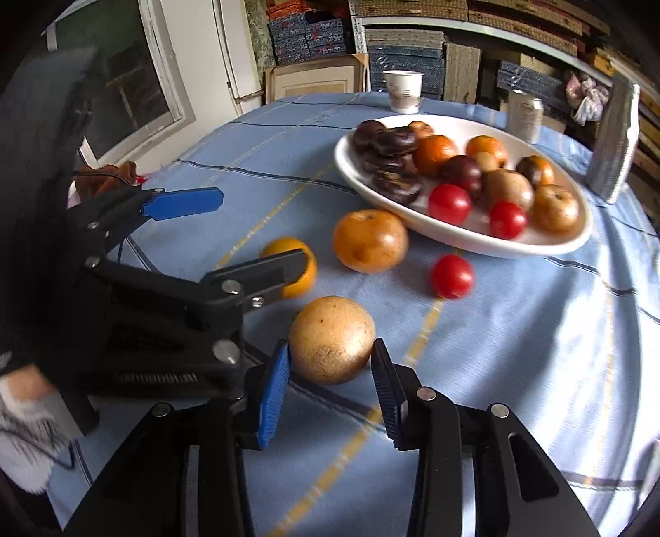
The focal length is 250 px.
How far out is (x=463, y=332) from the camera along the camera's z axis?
0.13 metres

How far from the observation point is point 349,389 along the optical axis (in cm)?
12.1

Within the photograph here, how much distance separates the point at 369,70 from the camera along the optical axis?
981 mm

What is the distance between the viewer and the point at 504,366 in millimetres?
113

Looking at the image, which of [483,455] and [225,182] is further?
[225,182]

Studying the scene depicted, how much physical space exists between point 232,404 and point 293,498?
0.07 m

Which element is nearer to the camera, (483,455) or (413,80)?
(483,455)

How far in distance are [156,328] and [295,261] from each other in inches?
2.77

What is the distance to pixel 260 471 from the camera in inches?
3.73

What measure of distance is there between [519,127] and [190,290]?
48.8 cm

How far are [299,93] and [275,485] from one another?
158.4cm

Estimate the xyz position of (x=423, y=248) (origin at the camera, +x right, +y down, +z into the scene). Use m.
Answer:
(0.066, -0.023, 0.173)

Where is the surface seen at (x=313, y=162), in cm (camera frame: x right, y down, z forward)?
(-2.2, -14.2, 27.8)

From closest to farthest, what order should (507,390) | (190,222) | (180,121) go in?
(507,390) → (190,222) → (180,121)

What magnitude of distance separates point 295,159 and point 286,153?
0.101 ft

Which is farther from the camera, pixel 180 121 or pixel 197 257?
pixel 180 121

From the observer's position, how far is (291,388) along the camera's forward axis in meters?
0.12

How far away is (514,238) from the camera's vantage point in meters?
0.14

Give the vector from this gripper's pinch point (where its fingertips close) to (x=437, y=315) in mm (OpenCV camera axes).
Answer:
(62, -16, 12)

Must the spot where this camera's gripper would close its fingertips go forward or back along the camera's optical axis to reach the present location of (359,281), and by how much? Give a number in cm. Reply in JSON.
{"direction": "forward", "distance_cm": 3.4}

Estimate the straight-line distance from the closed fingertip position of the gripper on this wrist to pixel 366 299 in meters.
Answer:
0.04

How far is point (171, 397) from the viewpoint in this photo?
59 mm

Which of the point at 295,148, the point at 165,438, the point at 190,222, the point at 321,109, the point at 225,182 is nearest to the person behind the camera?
the point at 165,438

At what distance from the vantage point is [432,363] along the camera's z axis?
12.4cm

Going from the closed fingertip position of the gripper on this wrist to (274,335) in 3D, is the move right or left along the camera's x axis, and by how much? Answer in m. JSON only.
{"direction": "left", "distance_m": 0.035}

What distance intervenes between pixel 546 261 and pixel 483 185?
0.267 ft

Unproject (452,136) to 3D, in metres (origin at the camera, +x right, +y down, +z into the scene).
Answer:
(0.156, -0.187, 0.262)
